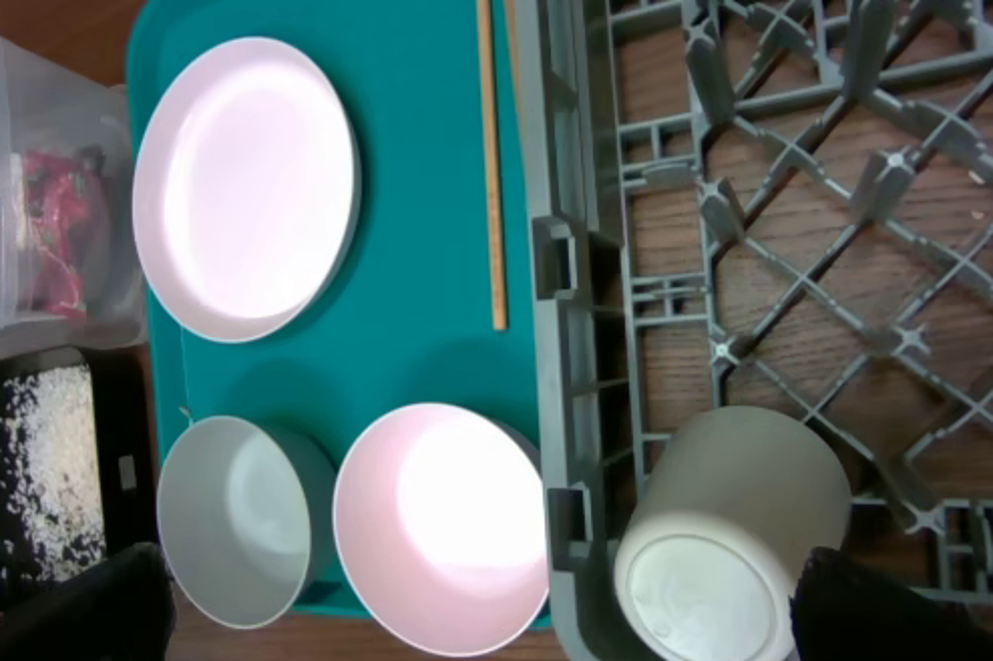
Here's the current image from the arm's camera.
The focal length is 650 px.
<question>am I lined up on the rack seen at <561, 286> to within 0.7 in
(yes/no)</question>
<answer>No</answer>
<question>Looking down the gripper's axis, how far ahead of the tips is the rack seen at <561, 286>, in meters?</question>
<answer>0.153 m</answer>
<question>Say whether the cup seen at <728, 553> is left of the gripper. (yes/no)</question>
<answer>No</answer>
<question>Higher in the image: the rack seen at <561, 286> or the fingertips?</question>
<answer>The rack seen at <561, 286></answer>
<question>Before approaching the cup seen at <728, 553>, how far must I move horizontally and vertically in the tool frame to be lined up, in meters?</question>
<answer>Right by 0.071 m and down by 0.061 m</answer>
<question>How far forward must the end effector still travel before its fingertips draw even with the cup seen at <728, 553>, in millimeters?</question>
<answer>74 mm</answer>
